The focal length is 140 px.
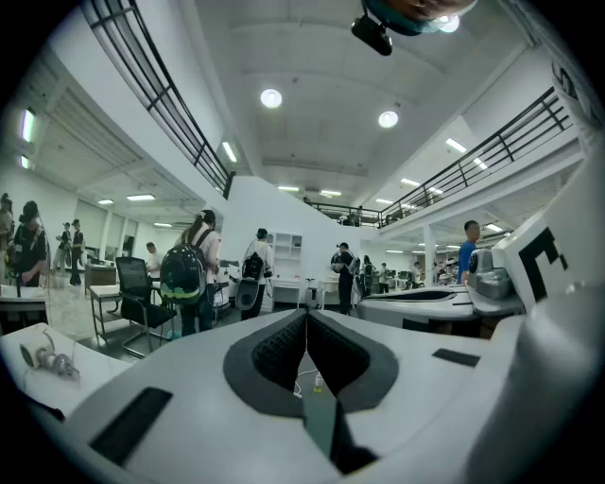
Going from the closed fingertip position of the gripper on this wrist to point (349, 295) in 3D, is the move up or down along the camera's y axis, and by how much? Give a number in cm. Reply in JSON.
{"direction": "down", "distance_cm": 125.2}

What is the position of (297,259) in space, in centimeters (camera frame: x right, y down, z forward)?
(-19.7, 54.1, 373.3)

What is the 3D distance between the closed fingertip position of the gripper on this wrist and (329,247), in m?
3.881

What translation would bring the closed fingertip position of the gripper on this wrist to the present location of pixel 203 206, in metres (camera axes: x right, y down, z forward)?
(-2.451, -0.839, 2.893)

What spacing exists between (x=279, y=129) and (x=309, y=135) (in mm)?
1052

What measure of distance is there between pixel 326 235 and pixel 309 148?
3486 mm

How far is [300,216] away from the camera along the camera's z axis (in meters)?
3.975

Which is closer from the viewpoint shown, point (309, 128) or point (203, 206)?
point (203, 206)

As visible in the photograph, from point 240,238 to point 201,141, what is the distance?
2.634 metres

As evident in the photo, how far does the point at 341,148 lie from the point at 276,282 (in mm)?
5054

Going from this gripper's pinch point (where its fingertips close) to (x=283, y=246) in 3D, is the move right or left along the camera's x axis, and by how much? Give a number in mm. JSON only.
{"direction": "left", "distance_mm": 583}

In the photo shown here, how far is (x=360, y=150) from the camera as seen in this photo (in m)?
4.656

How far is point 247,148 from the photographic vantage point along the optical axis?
427.0 cm

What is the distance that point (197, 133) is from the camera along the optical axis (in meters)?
2.245

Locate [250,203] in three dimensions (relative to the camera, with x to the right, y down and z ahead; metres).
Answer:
(-1.570, -1.032, 3.970)

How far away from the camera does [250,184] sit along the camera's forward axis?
4.086 meters

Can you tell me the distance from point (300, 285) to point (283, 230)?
61.27 inches

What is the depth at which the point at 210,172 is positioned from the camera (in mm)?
3207

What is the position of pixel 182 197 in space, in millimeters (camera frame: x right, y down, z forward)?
(-3349, -1154, 3156)

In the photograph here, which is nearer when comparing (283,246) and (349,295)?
(349,295)

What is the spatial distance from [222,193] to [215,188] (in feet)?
2.615

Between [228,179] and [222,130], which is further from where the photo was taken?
[228,179]

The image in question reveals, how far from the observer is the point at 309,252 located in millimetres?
3817

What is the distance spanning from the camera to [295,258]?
3734mm

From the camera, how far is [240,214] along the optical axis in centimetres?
389.4
